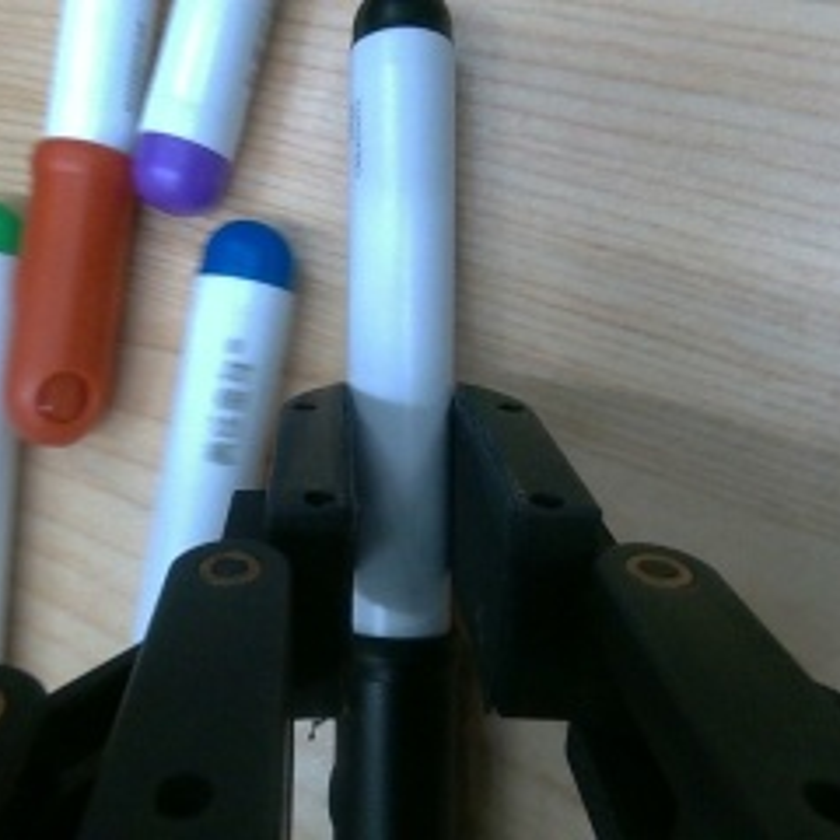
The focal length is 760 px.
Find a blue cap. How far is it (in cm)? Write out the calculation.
Position in the image: (246, 253)
Opposite edges: (206, 241), (292, 260)
Size in the image = √((292 − 206)² + (260 − 241)²) = 88 px
Real size ≈ 1.3 cm
Distance = focal length × real size / size in the image = 760 × 1.3 / 88 = 11.2 cm
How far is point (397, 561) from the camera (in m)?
0.09
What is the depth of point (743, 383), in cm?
10.4
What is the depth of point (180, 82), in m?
0.11
